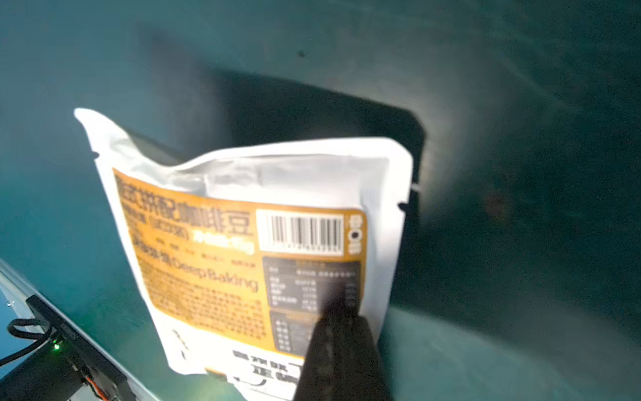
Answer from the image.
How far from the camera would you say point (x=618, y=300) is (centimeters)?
6.8 cm
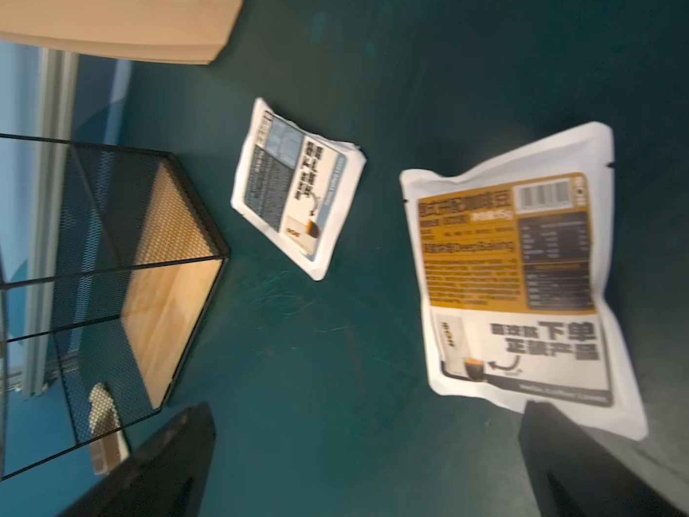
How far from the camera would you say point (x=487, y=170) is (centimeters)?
15.4 cm
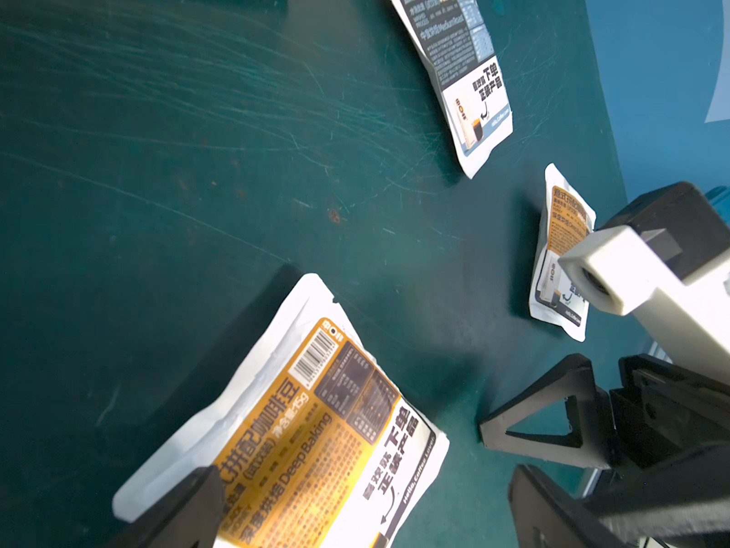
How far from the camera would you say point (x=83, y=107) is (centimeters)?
10.0 cm
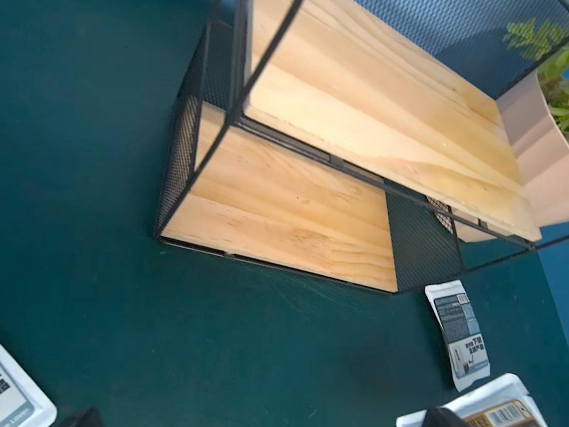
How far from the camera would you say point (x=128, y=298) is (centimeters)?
25.3 cm
